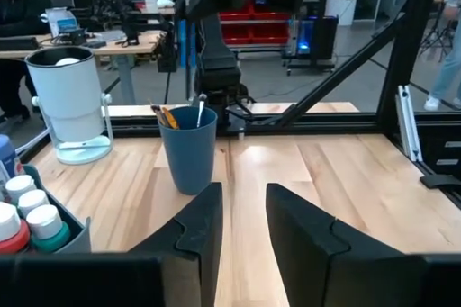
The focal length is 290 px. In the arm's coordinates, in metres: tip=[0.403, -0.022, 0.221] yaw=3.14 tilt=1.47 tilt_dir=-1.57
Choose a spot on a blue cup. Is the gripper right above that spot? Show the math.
Blue cup: pixel (187, 140)
Going straight down, the gripper lands: below the image
Gap right in the image ≈ -0.054 m
Gap up in the image ≈ 0.271 m
Image right, in the arm's axes = (cos(yaw), sin(yaw)) = (cos(3.14), sin(3.14)) = (-1.000, 0.002)
Image up, in the arm's axes = (-sin(yaw), cos(yaw)) = (-0.002, -1.000)
Move = gap right * image right + gap up * image up = -0.054 * (-1.000, 0.002) + 0.271 * (-0.002, -1.000) = (0.053, -0.271) m
Goal = tip + move = (0.403, -0.022) + (0.053, -0.271) = (0.456, -0.293) m
Distance to move = sqrt(0.053^2 + (-0.271)^2) = 0.276 m
Lined up (within 0.02 m)? 0.276 >= 0.02, so no
